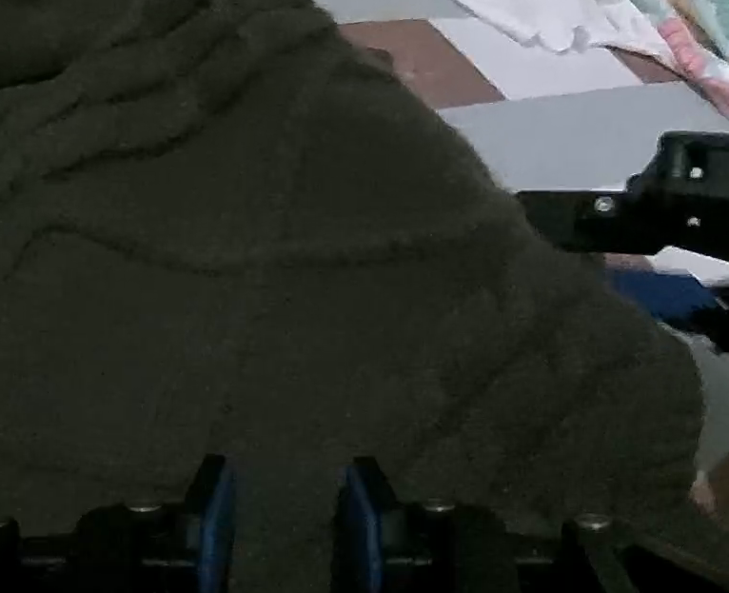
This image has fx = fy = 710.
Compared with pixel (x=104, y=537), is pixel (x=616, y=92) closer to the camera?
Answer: no
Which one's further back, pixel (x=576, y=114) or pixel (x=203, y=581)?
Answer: pixel (x=576, y=114)
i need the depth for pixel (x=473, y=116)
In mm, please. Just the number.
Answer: 368
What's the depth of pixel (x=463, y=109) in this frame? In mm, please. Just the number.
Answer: 368
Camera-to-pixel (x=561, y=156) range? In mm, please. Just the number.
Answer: 372
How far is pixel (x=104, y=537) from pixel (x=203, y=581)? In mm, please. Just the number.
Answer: 15
